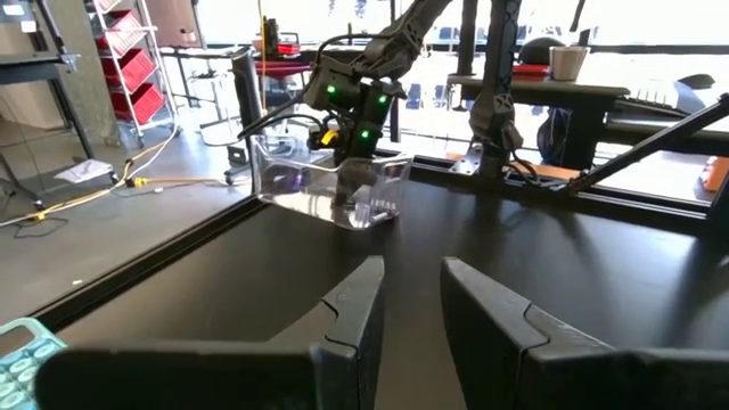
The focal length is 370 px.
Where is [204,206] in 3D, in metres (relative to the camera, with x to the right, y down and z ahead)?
(-1.197, -0.019, 2.688)

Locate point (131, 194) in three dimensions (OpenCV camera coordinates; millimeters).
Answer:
(-1885, -120, 2915)

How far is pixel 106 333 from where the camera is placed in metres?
0.429

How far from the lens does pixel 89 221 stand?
8.262ft

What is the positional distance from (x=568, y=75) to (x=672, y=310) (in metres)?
0.711

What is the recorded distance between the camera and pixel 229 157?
136.74 inches

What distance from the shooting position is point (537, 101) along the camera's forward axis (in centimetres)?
96.2

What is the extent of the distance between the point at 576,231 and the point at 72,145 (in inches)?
186.41

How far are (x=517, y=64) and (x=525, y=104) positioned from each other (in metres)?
0.195

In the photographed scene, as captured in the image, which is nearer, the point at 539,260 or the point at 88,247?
the point at 539,260

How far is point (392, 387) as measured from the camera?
36.3 centimetres

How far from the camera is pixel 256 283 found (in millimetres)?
511

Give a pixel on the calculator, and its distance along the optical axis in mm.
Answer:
(21, 355), 376 mm

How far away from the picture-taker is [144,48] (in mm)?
3770

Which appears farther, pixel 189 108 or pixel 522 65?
pixel 189 108

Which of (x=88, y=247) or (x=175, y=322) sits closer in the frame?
(x=175, y=322)

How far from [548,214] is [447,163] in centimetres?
24.7

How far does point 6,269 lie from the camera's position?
2.048 meters
